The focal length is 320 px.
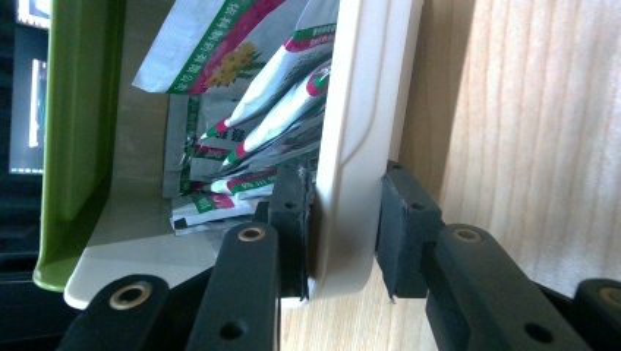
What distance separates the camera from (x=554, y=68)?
0.301ft

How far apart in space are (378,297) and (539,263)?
7.5cm

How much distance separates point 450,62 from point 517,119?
3.8 cm

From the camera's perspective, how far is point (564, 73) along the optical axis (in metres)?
0.09

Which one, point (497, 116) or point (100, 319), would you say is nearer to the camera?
point (100, 319)

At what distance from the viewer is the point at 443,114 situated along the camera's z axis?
12.5cm

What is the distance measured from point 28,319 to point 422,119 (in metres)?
1.53

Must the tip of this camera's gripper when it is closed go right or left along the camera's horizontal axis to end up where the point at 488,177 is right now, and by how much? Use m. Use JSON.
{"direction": "right", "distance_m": 0.051}

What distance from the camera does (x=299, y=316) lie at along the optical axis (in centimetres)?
22.1

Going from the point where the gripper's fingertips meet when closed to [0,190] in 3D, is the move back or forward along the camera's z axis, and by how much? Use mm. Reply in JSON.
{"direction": "forward", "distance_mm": 1508}

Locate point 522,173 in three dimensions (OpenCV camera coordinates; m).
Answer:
(0.065, -0.001, 0.098)

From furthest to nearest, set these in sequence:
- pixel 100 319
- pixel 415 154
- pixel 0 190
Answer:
pixel 0 190
pixel 415 154
pixel 100 319

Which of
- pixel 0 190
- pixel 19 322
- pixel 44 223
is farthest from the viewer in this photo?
pixel 0 190

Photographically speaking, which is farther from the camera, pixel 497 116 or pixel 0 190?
pixel 0 190

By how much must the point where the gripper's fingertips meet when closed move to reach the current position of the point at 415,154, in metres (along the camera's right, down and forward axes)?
(0.036, -0.017, 0.024)

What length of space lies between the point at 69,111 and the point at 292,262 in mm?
91

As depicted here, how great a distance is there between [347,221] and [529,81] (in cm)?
7.3

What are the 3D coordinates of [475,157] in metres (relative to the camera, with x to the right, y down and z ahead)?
(0.058, -0.007, 0.112)

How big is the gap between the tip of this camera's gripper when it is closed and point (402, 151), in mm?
48

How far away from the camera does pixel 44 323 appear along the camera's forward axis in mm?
1136

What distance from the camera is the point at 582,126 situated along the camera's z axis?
0.09 m

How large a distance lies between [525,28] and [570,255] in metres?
0.07

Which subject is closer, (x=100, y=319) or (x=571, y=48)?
(x=100, y=319)

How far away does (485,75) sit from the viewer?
0.363ft

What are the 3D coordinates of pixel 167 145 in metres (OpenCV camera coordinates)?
(-0.086, -0.018, 0.191)

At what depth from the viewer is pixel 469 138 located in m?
0.12

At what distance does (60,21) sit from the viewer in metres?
0.09
